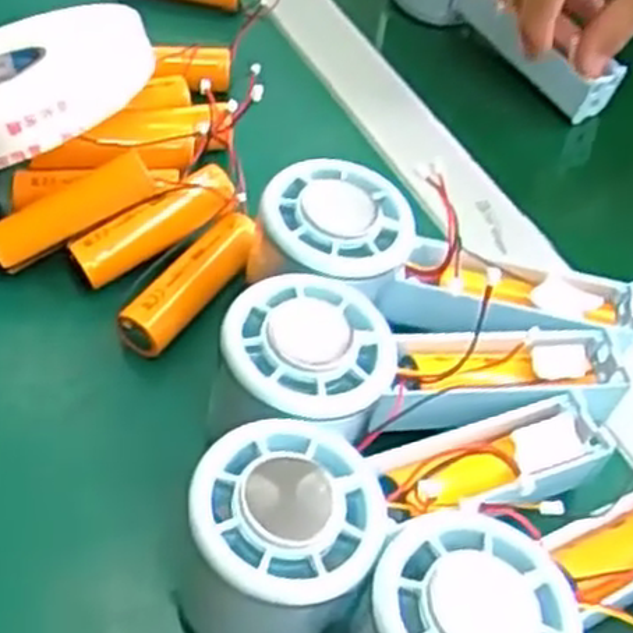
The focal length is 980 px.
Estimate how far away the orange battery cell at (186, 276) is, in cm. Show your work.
Edge pixels: (254, 220), (127, 348)
Real size ~ 7.3 cm
Apparent size = sqrt((254 - 127)**2 + (348 - 220)**2) = 180 px
Depth = focal length * real size / apparent size = 980 * 7.3 / 180 = 39.7 cm
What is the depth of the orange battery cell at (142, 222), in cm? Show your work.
Edge pixels: (78, 269), (231, 182)
Real size ~ 7.2 cm
Apparent size = sqrt((231 - 78)**2 + (269 - 182)**2) = 176 px
Depth = focal length * real size / apparent size = 980 * 7.2 / 176 = 40.1 cm
